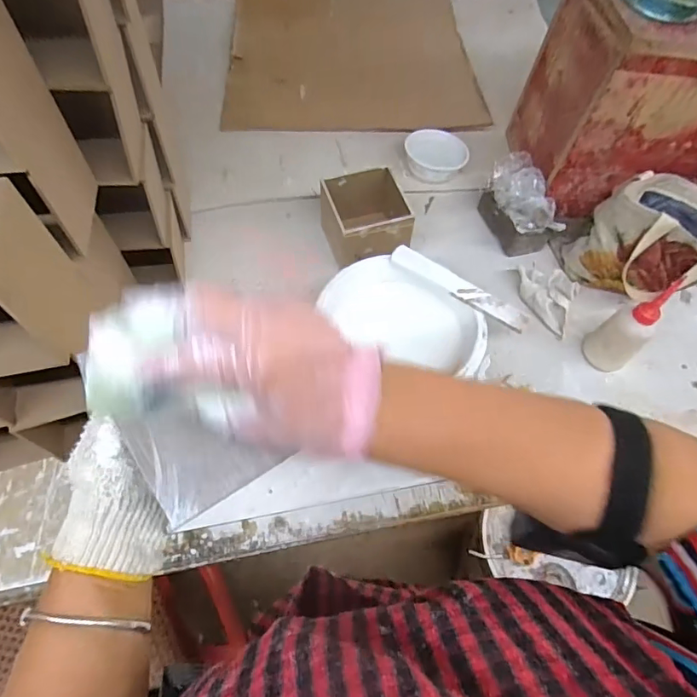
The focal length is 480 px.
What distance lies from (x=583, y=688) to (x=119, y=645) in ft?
0.768

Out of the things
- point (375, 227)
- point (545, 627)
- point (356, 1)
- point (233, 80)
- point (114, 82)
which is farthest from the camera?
point (356, 1)

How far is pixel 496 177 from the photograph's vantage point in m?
0.726

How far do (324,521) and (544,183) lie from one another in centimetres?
60.4

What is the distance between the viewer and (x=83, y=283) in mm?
476

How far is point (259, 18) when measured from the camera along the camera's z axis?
3.618ft

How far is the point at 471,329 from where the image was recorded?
0.659 meters

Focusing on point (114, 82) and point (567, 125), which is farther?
point (567, 125)

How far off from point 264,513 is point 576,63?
0.768 m

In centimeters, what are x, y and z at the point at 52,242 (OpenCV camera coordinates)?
(-26.6, -9.5, 42.8)

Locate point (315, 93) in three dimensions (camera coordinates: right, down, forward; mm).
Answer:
(-68, -530, 991)

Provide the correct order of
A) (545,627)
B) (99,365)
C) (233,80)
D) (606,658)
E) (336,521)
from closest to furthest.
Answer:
(606,658)
(545,627)
(99,365)
(336,521)
(233,80)

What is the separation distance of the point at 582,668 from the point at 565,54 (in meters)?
0.840

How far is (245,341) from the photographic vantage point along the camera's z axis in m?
0.226

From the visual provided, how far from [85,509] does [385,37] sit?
120.2 cm

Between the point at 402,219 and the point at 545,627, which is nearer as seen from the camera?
the point at 545,627

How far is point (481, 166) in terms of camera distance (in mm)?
913

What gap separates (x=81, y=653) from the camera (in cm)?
25.4

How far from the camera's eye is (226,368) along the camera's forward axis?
0.729ft

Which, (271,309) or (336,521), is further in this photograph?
(336,521)

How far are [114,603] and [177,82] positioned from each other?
102.2 cm

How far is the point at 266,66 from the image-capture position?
102.3 cm

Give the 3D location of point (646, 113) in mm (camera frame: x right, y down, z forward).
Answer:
(414, -326, 663)
